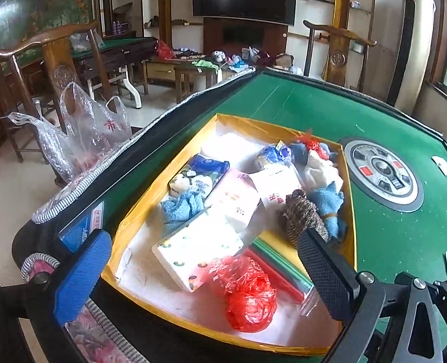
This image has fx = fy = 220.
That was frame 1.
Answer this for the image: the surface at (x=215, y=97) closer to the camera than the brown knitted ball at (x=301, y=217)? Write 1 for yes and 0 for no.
0

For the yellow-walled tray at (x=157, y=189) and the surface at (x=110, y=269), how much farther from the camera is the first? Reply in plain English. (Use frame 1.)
8.0cm.

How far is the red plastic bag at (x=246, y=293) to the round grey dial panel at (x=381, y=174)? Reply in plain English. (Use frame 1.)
It's about 34.5cm.

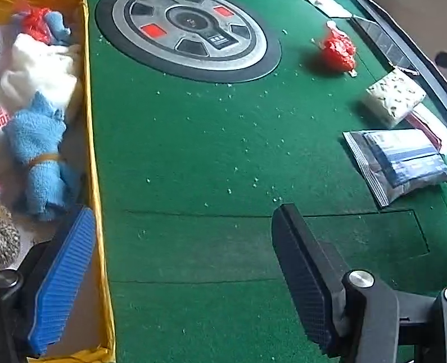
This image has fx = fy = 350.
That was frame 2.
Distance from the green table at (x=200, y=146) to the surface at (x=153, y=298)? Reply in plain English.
12.4cm or so.

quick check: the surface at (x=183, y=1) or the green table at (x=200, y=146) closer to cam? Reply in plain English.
The nearer one is the green table at (x=200, y=146).

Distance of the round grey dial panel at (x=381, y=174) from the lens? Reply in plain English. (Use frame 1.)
33.9cm or so.

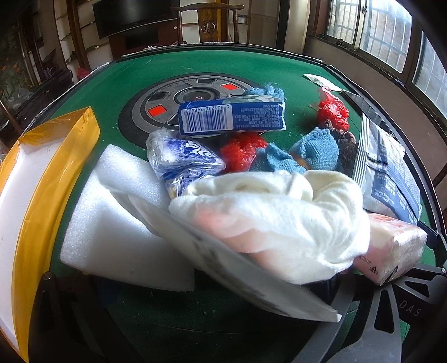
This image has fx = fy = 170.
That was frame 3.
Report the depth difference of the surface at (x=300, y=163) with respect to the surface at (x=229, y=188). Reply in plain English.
Depth difference is 3.1cm.

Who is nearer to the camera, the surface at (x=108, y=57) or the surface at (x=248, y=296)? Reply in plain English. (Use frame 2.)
The surface at (x=248, y=296) is closer to the camera.

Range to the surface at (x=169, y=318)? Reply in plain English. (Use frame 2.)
It's 18.4cm away.

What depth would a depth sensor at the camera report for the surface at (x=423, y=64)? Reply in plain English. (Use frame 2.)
About 53.5cm.

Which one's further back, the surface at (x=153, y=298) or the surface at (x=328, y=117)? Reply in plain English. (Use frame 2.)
Farther: the surface at (x=328, y=117)

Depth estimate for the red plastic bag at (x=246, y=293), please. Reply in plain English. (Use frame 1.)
That's 15.8cm.

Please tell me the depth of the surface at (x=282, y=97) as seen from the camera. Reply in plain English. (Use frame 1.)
55.2cm or so.

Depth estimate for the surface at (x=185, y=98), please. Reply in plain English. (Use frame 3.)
I'd say 21.6cm.

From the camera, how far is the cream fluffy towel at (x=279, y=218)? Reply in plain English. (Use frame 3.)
Approximately 5.6cm.

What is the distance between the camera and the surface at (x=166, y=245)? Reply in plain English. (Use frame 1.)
Estimated at 17.0cm.

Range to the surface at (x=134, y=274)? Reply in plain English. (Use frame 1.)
It's 18.9cm away.

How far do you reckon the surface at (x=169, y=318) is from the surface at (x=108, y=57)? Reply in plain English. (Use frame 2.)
Looks like 23.1cm.

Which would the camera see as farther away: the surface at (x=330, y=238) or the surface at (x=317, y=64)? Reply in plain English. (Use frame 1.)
The surface at (x=317, y=64) is the farther one.

